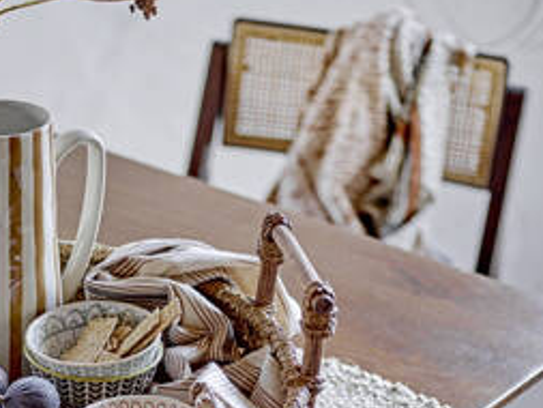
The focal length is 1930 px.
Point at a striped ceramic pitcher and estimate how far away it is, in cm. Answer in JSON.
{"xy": [9, 222], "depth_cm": 164.7}
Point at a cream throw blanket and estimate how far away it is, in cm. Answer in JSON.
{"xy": [374, 129], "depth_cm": 277.0}
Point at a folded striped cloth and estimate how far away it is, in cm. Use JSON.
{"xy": [202, 329], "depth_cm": 175.0}
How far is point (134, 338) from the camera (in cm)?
167.4
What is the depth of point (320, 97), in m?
2.747
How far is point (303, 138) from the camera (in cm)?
277.9
